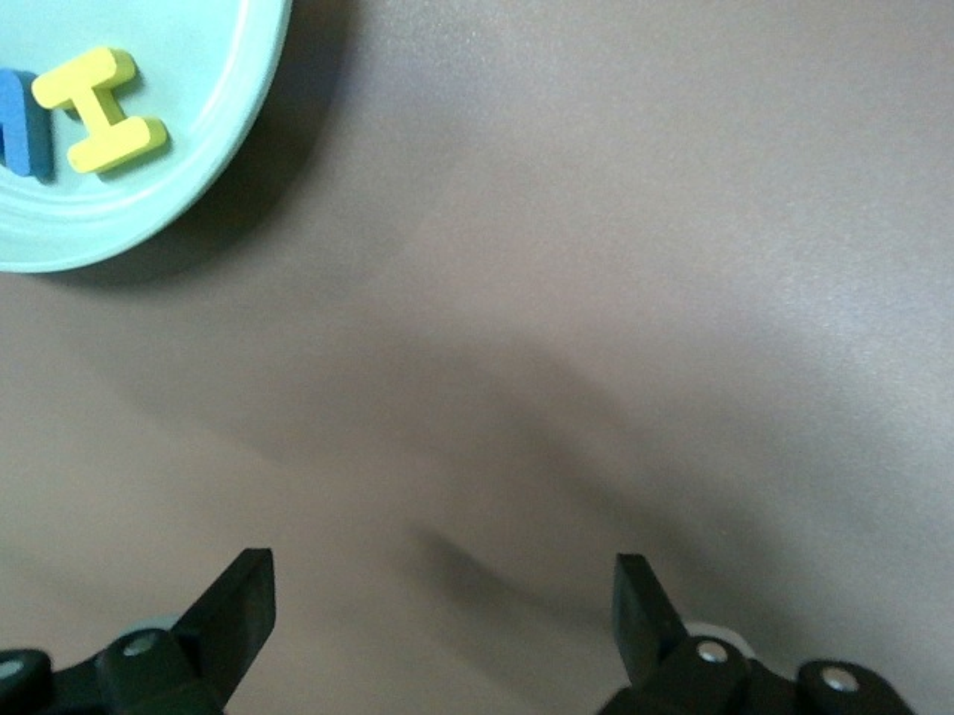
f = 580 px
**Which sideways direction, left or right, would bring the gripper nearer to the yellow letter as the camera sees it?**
left

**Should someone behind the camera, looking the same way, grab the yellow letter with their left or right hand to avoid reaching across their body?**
left

